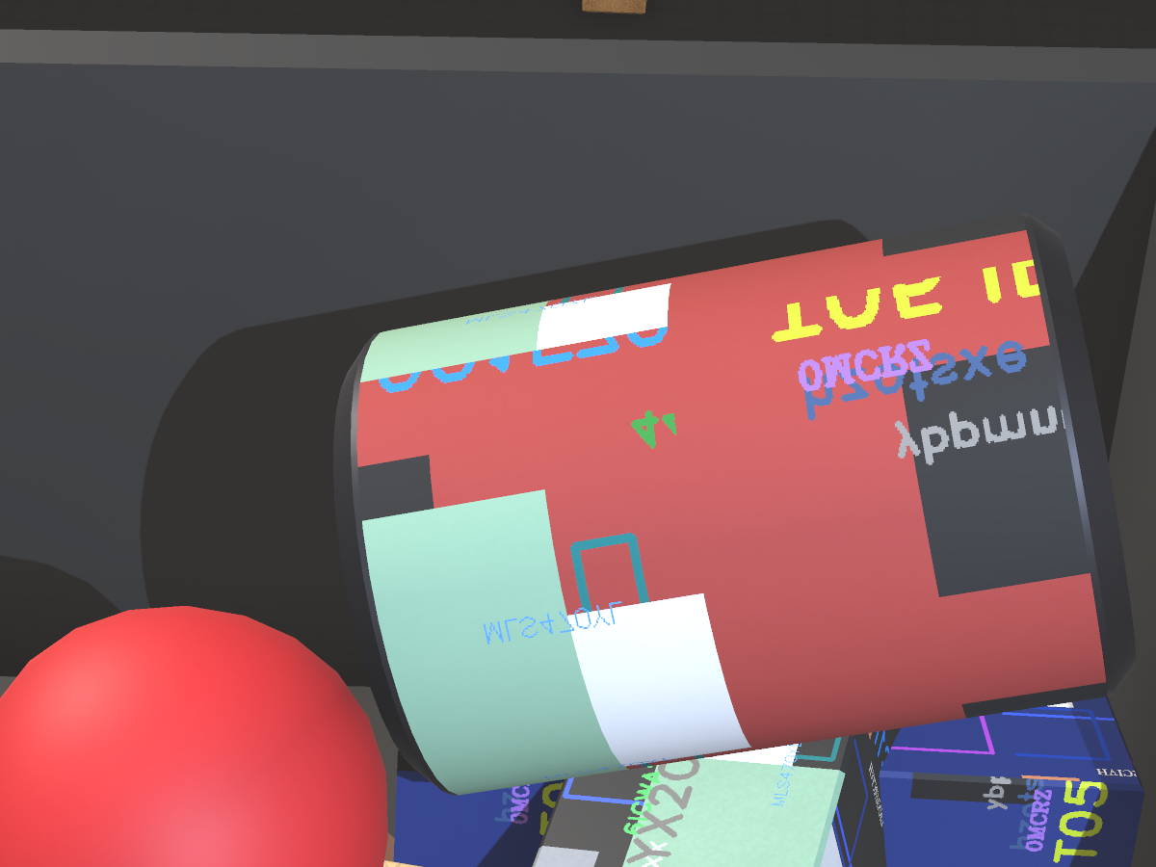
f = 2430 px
1. how far apart pixel <1035, 32> and the can @ <733, 511>
(Unit: mm) Just the number.
2285
2. What's the depth to the can @ <733, 511>, in mm? Just the number.
339
3. Assess if pixel <293, 768> is at a larger distance from the camera than pixel <1038, 111>. Return a boolean.
False
4. Depth of pixel <520, 837> from the viewer, in mm? Just the number.
407
5. Find the depth of pixel <804, 775>. (Unit: mm) Just the number.
382
6. How far does pixel <10, 521> lie from the point of view of this shot, in mm? Just the number.
529
